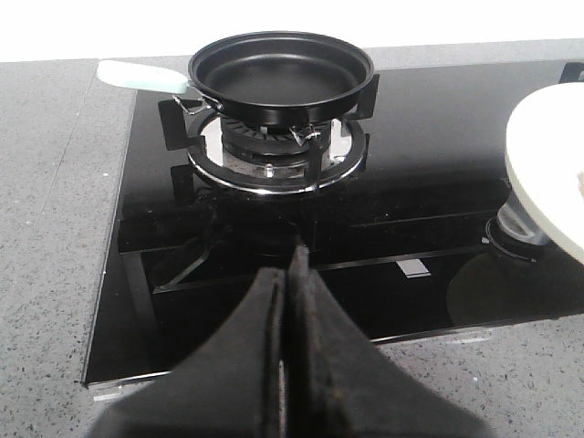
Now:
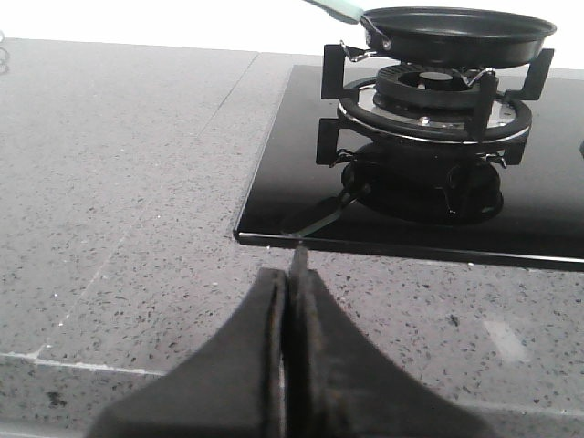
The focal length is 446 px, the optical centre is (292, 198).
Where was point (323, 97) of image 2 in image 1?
[169, 149]
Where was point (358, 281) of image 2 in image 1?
hidden
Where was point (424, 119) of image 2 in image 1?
[269, 166]
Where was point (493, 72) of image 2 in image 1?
[319, 136]
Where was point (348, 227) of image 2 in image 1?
[198, 339]
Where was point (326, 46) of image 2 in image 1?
[160, 104]
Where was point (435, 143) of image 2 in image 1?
[280, 194]
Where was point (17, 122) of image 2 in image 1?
out of view
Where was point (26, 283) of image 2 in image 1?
out of view
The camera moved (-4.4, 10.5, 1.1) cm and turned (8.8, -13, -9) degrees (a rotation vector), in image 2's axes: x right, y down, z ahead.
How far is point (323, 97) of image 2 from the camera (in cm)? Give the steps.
In image 1: (169, 149)
Lens distortion: small
Without the rotation = (169, 149) rotated by (-8.8, 13, 9) degrees = (277, 208)
Disparity in y = 208 - 97 = 111 px
Pixels from centre = 208 - 198 = 10 px
Depth = (focal length * move down - pixels from centre * move ahead) / disparity = (446 * 10.5 - 10 * 1.1) / 111 = (4683 - 11) / 111 = 4672 / 111 = 42.1 cm
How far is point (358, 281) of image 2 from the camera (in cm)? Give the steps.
In image 1: hidden, so can't triangulate
Depth by eye ~ 21.9 cm
